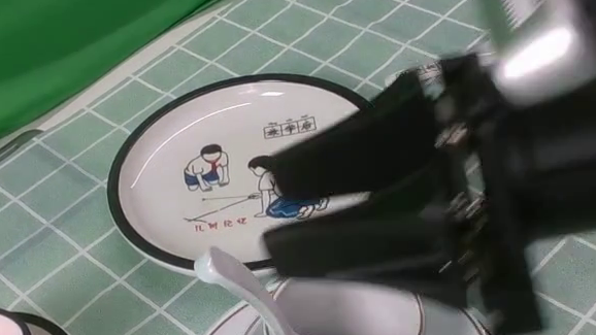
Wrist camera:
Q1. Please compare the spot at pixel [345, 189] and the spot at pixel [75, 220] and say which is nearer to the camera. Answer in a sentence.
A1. The closer one is the spot at pixel [345, 189].

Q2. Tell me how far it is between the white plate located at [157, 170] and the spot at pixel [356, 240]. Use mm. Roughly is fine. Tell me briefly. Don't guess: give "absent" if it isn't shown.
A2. Straight line: 337 mm.

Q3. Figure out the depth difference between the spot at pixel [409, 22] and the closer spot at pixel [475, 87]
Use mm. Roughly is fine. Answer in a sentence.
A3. The spot at pixel [409, 22] sits 412 mm further back.

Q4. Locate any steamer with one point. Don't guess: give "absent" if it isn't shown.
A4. absent

